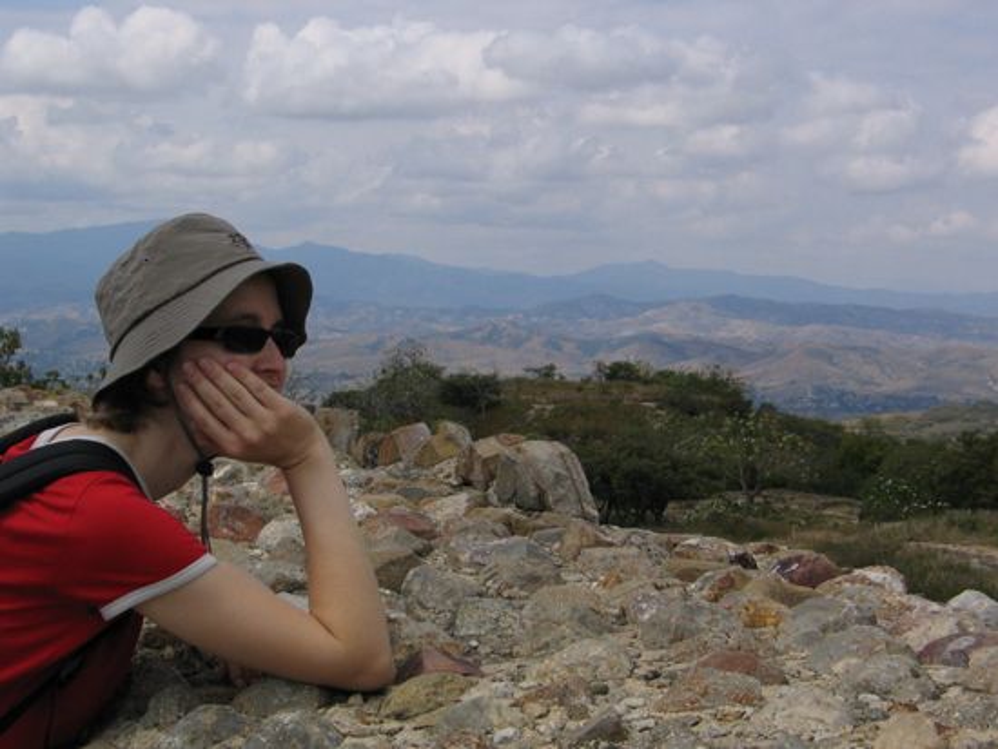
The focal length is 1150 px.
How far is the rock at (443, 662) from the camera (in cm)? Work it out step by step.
Edge pixels: (395, 674), (479, 666)
Actual size ~ 24.2 cm
Size in pixels = sqrt((479 - 395)**2 + (674 - 666)**2) = 84 px
Distance from the camera = focal length * actual size / size in pixels = 1150 * 24.2 / 84 = 331.3 cm
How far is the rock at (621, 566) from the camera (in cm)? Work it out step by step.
Edge pixels: (576, 568), (656, 565)
Actual size ~ 35.9 cm
Size in pixels = sqrt((656 - 576)**2 + (568 - 565)**2) = 80 px
Distance from the camera = focal length * actual size / size in pixels = 1150 * 35.9 / 80 = 516.1 cm
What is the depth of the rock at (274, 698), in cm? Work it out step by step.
Edge pixels: (232, 706), (326, 691)
Actual size ~ 24.9 cm
Size in pixels = sqrt((326 - 232)**2 + (706 - 691)**2) = 95 px
Distance from the camera = focal length * actual size / size in pixels = 1150 * 24.9 / 95 = 301.4 cm
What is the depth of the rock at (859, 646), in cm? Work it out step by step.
Edge pixels: (808, 660), (903, 644)
Actual size ~ 29.8 cm
Size in pixels = sqrt((903 - 808)**2 + (660 - 644)**2) = 96 px
Distance from the camera = focal length * actual size / size in pixels = 1150 * 29.8 / 96 = 357.0 cm
